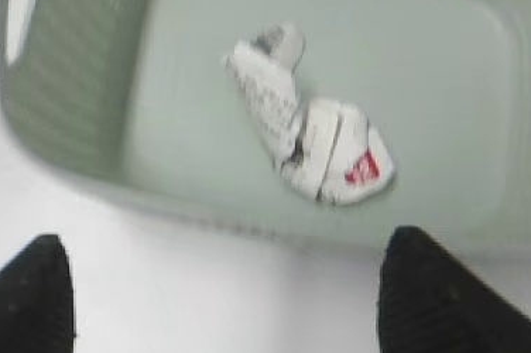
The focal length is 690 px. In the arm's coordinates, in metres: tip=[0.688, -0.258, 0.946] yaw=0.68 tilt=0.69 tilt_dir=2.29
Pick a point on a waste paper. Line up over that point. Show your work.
Waste paper: pixel (308, 122)
Where the gripper would land: (237, 312)
Offset right in the picture ≈ 0.028 m
Offset up in the picture ≈ 0.071 m
Picture right, in the arm's axes = (cos(yaw), sin(yaw)) = (cos(0.68), sin(0.68)) = (0.778, 0.629)
Picture up, in the arm's axes = (-sin(yaw), cos(yaw)) = (-0.629, 0.778)
Move = offset right × picture right + offset up × picture up = 0.028 × (0.778, 0.629) + 0.071 × (-0.629, 0.778) = (-0.023, 0.073) m
New position = tip + move = (0.688, -0.258) + (-0.023, 0.073) = (0.665, -0.185) m
Distance to move = √((-0.023)² + 0.073²) = 0.077 m
Lined up before the move (within 0.02 m)? 0.077 ≥ 0.02, so no
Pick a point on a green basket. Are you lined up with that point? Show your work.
Green basket: pixel (67, 112)
Where the gripper would land: (237, 312)
Offset right in the picture ≈ -0.059 m
Offset up in the picture ≈ 0.067 m
Picture right, in the arm's axes = (cos(yaw), sin(yaw)) = (cos(0.68), sin(0.68)) = (0.778, 0.629)
Picture up, in the arm's axes = (-sin(yaw), cos(yaw)) = (-0.629, 0.778)
Move = offset right × picture right + offset up × picture up = -0.059 × (0.778, 0.629) + 0.067 × (-0.629, 0.778) = (-0.088, 0.015) m
New position = tip + move = (0.688, -0.258) + (-0.088, 0.015) = (0.600, -0.243) m
Distance to move = √((-0.088)² + 0.015²) = 0.089 m
Lined up (within 0.02 m)? 0.089 ≥ 0.02, so no
